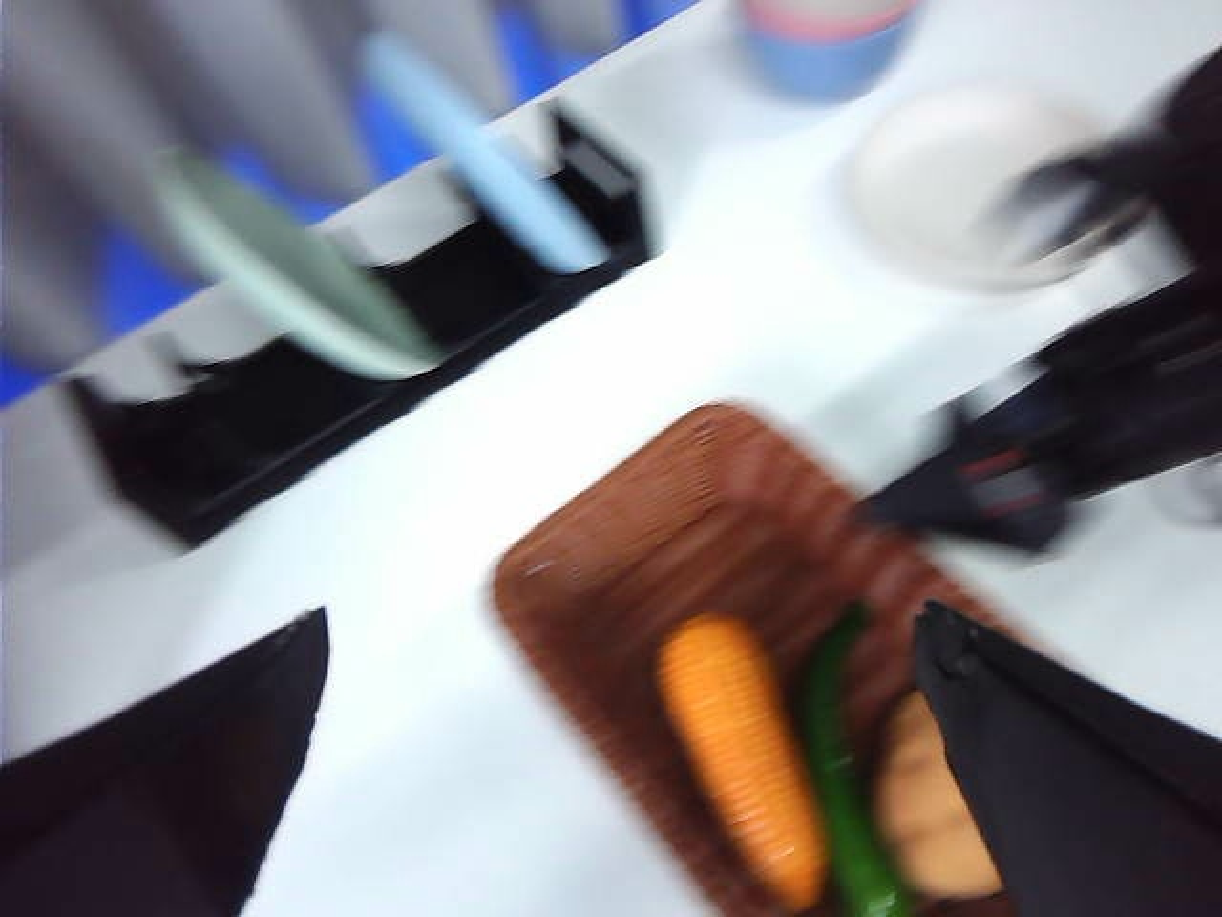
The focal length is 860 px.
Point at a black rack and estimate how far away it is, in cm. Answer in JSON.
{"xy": [197, 457], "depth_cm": 61.4}
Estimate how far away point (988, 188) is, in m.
0.650
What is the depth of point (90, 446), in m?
0.553
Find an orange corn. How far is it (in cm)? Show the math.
Pixel: (718, 686)
Endpoints: (703, 784), (795, 741)
Span in pixels = √((795 - 703)² + (784 - 741)²) = 102 px
Physical span ≈ 5.0 cm
Distance from the camera = focal length · physical span / span in pixels = 860 · 5.0 / 102 = 42.2 cm
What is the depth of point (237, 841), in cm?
10.4
